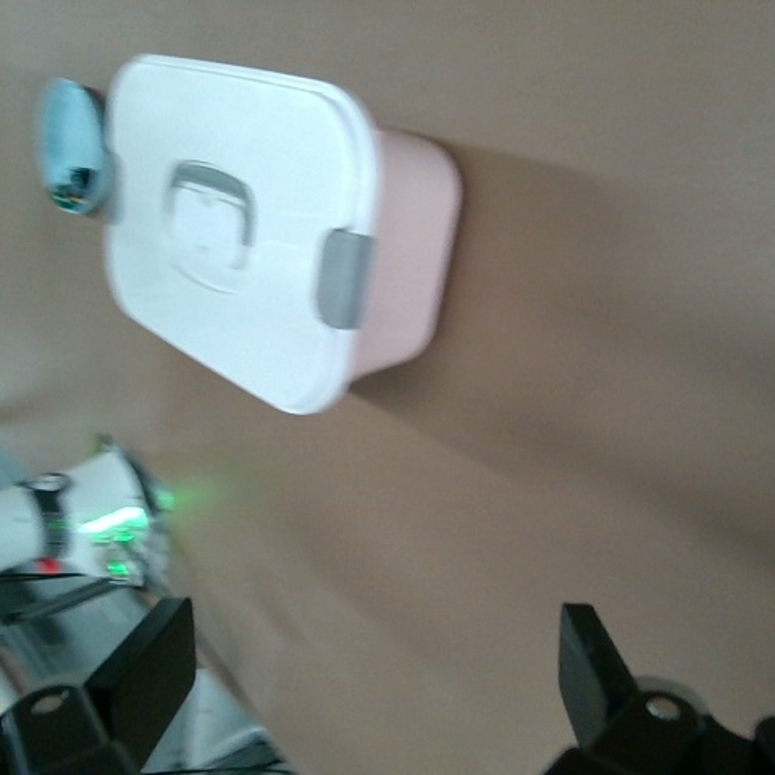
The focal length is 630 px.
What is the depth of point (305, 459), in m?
0.72
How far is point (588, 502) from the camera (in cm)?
50.6
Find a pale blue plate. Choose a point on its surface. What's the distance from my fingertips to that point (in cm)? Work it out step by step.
Where the fingertips would meet: pixel (382, 617), depth ≈ 16.4 cm
Pale blue plate: pixel (68, 142), depth ≈ 91.4 cm
Ahead = object depth − fingertip depth = 91.4 − 16.4 = 75.0 cm
Right of the fingertips ≈ -51.4 cm
Down from the fingertips ≈ -42.5 cm
Total distance = √(ahead² + right² + down²) = √(75.0² + (-51.4)² + (-42.5)²) = 100.4 cm
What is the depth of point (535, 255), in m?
0.50
